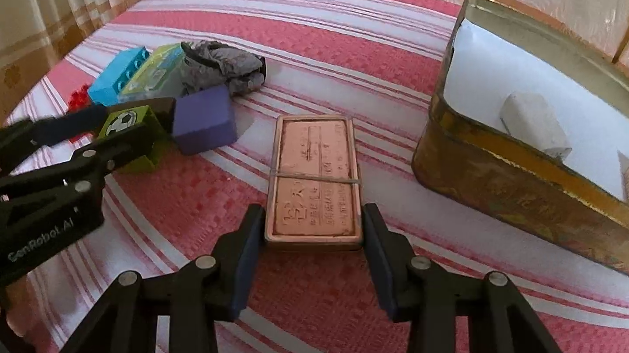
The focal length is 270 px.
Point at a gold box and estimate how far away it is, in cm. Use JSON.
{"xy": [467, 160], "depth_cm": 10.6}
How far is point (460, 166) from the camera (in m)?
0.11
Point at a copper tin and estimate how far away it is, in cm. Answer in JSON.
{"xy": [313, 210], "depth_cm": 11.5}
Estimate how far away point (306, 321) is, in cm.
9.9
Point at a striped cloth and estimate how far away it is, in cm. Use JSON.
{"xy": [313, 340], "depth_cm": 9.2}
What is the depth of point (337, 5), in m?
0.30
